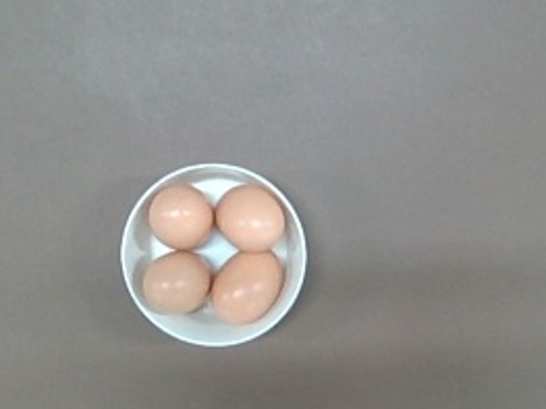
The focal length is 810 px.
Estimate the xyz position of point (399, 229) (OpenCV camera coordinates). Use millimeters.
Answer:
(88, 18, 560)

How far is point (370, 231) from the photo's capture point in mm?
560

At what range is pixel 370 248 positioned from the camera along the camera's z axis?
56.1cm

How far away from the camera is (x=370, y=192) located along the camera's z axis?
21.93 inches

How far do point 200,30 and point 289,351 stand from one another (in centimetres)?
23.2

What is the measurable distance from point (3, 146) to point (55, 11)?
99mm

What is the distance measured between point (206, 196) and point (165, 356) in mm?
121

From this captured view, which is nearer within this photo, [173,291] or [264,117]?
[173,291]

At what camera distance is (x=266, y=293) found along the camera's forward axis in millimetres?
522

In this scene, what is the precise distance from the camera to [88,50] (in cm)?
54.9

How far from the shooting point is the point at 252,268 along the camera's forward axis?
0.52 m

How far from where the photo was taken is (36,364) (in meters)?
0.57

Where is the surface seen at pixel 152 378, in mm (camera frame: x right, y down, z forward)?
(-86, 125, 574)

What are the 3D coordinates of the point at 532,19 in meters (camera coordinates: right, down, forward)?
(0.175, -0.125, 0.543)

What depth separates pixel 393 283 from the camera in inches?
22.19

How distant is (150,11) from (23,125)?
11.8cm

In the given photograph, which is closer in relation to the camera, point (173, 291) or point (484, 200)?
point (173, 291)

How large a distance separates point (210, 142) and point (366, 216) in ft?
0.39

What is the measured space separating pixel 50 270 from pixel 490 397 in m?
0.33

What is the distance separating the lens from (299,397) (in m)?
0.57
